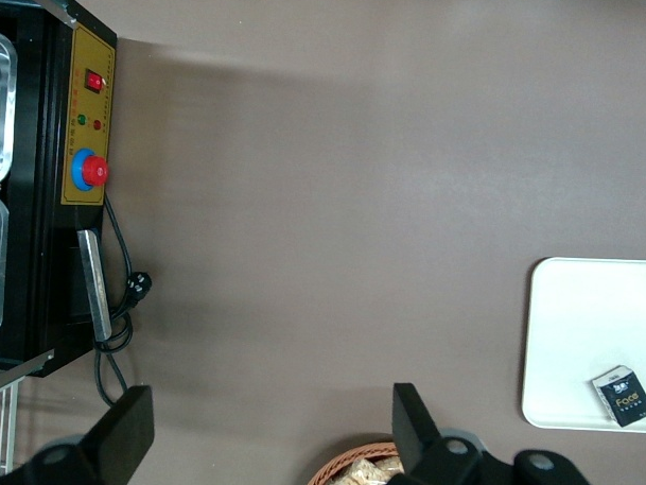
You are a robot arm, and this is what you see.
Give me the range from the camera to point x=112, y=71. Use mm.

approx. 571mm

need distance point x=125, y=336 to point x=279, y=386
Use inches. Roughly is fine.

approx. 10in

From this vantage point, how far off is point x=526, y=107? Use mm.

approx. 585mm

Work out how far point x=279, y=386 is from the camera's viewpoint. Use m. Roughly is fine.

approx. 0.62m

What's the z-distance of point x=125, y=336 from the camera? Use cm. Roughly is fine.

approx. 61cm

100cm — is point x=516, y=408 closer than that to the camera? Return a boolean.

true

